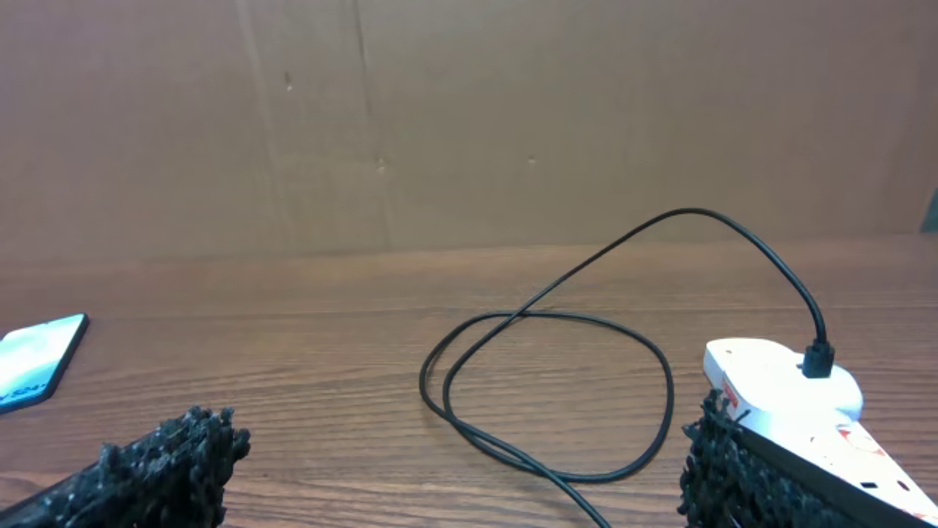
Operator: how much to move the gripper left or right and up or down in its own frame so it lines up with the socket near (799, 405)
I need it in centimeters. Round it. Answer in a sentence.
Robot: Go 19 centimeters to the right and 12 centimeters down.
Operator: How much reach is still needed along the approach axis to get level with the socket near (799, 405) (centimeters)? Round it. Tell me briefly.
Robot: Estimated 14 centimeters.
